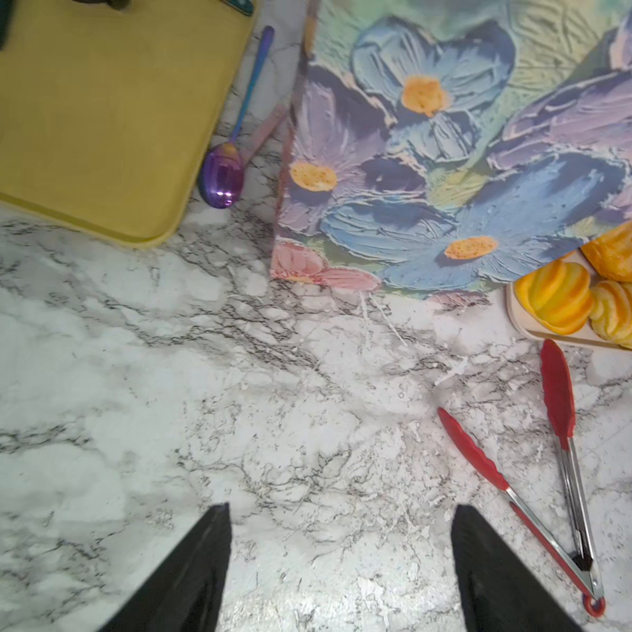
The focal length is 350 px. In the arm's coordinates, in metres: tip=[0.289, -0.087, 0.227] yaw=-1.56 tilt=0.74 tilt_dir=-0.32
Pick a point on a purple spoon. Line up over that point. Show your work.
Purple spoon: pixel (221, 176)
Where the gripper would land: (263, 443)
Error right in the picture: about -0.049 m
Error up in the picture: about 0.218 m
Picture right, in the arm's axes = (cos(yaw), sin(yaw)) = (cos(-1.56), sin(-1.56)) = (0.011, -1.000)
Picture up, in the arm's axes = (-sin(yaw), cos(yaw)) = (1.000, 0.011)
Move = error right * picture right + error up * picture up = -0.049 * (0.011, -1.000) + 0.218 * (1.000, 0.011) = (0.217, 0.051) m
New position = tip + move = (0.289, -0.087) + (0.217, 0.051) = (0.506, -0.036) m
Distance to move = sqrt(0.217^2 + 0.051^2) = 0.223 m
Lined up before moving (within 0.02 m)? 0.223 >= 0.02, so no
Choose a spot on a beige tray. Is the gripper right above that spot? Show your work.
Beige tray: pixel (583, 338)
Where the gripper would land: (263, 443)
Error right in the picture: about 0.357 m
Error up in the picture: about 0.100 m
Picture right, in the arm's axes = (cos(yaw), sin(yaw)) = (cos(-1.56), sin(-1.56)) = (0.011, -1.000)
Picture up, in the arm's axes = (-sin(yaw), cos(yaw)) = (1.000, 0.011)
Move = error right * picture right + error up * picture up = 0.357 * (0.011, -1.000) + 0.100 * (1.000, 0.011) = (0.104, -0.356) m
New position = tip + move = (0.289, -0.087) + (0.104, -0.356) = (0.393, -0.443) m
Distance to move = sqrt(0.104^2 + (-0.356)^2) = 0.371 m
Lined up (within 0.02 m)? 0.371 >= 0.02, so no
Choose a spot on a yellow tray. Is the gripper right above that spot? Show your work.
Yellow tray: pixel (70, 124)
Where the gripper would land: (263, 443)
Error right in the picture: about -0.174 m
Error up in the picture: about 0.250 m
Picture right, in the arm's axes = (cos(yaw), sin(yaw)) = (cos(-1.56), sin(-1.56)) = (0.011, -1.000)
Picture up, in the arm's axes = (-sin(yaw), cos(yaw)) = (1.000, 0.011)
Move = error right * picture right + error up * picture up = -0.174 * (0.011, -1.000) + 0.250 * (1.000, 0.011) = (0.248, 0.177) m
New position = tip + move = (0.289, -0.087) + (0.248, 0.177) = (0.537, 0.090) m
Distance to move = sqrt(0.248^2 + 0.177^2) = 0.305 m
Lined up (within 0.02 m)? 0.305 >= 0.02, so no
